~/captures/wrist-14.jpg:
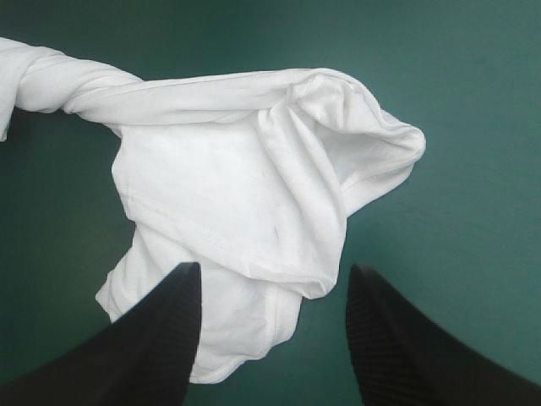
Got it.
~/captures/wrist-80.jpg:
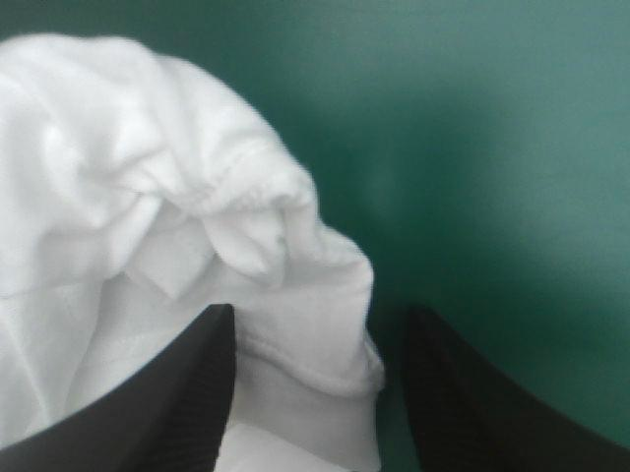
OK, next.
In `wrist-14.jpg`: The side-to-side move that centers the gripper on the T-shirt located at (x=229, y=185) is 3 cm left.
